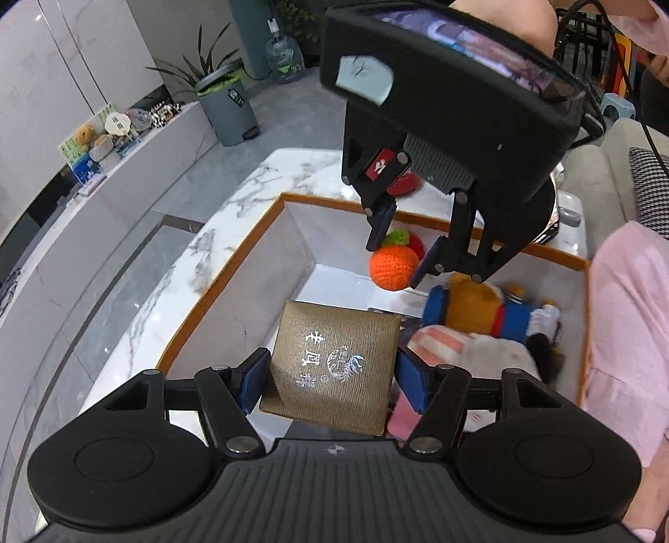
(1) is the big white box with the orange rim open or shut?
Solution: It's open at the top.
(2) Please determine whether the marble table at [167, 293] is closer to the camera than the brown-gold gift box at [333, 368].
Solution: no
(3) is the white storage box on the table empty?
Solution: No, there are soft toys in it.
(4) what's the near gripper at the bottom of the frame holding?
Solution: a brown-gold square box
